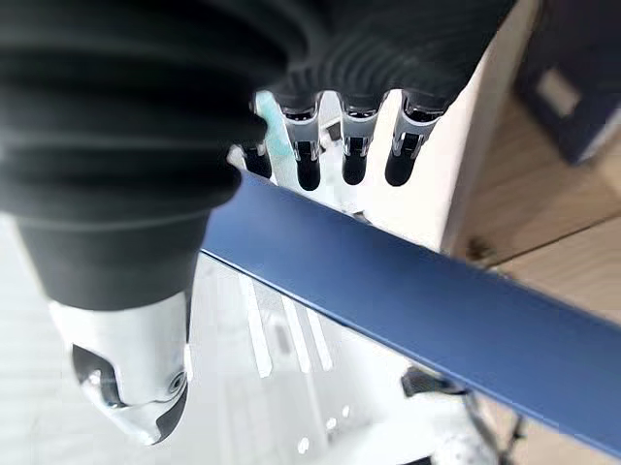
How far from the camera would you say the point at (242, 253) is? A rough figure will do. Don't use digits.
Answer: sixteen centimetres
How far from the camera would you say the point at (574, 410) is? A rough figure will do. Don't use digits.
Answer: twelve centimetres
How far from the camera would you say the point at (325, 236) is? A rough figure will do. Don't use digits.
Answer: fifteen centimetres
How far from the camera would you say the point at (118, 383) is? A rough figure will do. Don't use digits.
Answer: eight centimetres
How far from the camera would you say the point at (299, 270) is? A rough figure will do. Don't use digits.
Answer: fifteen centimetres
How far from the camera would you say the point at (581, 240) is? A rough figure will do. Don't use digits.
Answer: fifty-three centimetres
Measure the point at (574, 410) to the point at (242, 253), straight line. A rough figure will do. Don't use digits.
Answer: sixteen centimetres
